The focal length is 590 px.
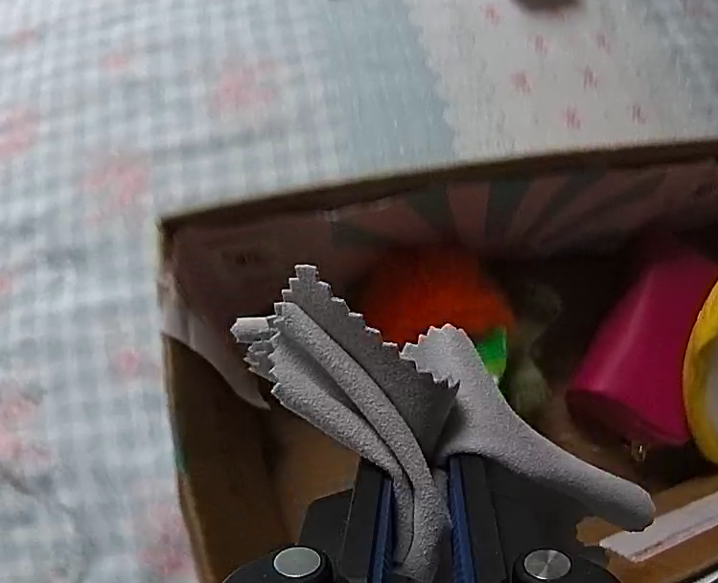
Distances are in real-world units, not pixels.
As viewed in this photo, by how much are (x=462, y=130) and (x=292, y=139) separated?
0.101 metres

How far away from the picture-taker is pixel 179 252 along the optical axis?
218mm

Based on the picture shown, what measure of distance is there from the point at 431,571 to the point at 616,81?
354mm

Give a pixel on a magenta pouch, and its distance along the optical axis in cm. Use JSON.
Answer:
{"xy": [643, 358], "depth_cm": 24.8}

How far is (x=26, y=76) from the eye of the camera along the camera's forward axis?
0.354 metres

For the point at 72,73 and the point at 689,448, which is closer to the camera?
the point at 689,448

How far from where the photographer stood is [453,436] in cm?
10.9

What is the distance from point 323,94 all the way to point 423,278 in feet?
0.522

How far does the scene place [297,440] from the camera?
0.904 feet

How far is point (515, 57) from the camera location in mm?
357

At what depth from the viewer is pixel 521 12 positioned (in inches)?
14.50

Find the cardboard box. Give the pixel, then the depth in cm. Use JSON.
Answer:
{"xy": [221, 482], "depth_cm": 20.8}

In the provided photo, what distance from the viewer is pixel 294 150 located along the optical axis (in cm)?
33.6

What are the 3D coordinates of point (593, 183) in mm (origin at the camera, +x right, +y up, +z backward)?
(100, 47, -238)

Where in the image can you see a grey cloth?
(384, 386)

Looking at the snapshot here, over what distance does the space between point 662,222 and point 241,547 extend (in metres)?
0.256

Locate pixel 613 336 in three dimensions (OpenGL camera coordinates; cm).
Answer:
(11.8, -2.1, -25.8)

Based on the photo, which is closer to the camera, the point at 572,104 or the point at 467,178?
the point at 467,178

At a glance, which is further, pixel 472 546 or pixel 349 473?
pixel 349 473

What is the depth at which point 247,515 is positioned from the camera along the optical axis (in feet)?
0.721
